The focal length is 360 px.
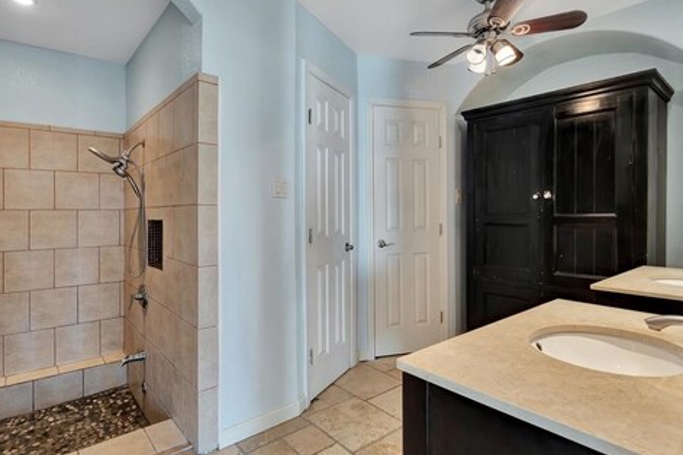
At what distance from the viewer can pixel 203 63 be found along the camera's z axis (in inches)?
64.9

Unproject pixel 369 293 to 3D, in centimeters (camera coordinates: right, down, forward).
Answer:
(19, 50, 283)

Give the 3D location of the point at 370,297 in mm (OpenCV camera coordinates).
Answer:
(204, 531, 2834)

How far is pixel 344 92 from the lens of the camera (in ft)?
8.36

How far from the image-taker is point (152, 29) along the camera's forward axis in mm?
2187

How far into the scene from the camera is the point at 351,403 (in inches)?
87.4

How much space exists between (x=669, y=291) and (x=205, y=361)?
199 cm

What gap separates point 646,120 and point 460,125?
4.13 ft

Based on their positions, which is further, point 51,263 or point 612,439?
point 51,263

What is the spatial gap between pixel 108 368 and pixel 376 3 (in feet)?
9.97

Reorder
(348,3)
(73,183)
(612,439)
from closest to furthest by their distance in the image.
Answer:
1. (612,439)
2. (348,3)
3. (73,183)

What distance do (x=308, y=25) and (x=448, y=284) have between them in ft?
7.31

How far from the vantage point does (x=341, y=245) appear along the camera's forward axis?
8.40 feet

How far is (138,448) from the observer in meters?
1.70

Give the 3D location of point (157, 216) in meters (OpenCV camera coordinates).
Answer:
(-1.12, -0.07, 2.13)

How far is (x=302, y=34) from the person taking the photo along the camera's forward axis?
6.82 feet

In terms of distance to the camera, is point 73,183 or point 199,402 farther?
point 73,183

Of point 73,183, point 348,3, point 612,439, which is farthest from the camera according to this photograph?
point 73,183

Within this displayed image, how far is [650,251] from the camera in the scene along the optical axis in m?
2.22

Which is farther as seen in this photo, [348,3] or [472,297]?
[472,297]

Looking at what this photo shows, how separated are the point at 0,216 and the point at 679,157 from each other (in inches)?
172

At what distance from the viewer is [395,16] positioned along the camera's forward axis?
228 centimetres

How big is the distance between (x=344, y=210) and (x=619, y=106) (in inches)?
68.4
